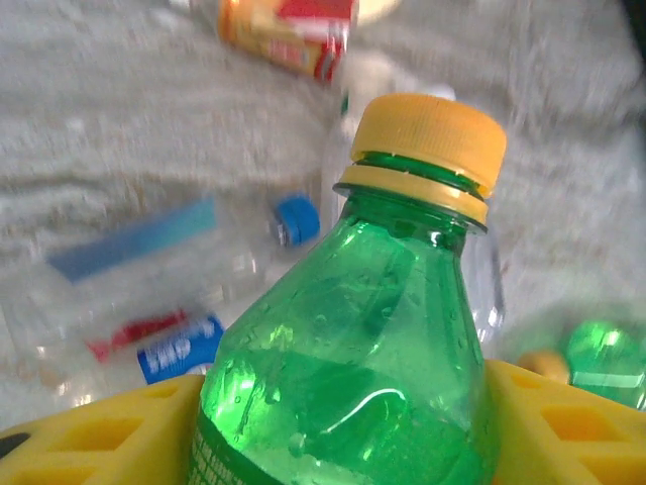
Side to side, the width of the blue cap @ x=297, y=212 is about 2 centimetres.
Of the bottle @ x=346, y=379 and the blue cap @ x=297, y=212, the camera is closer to the bottle.
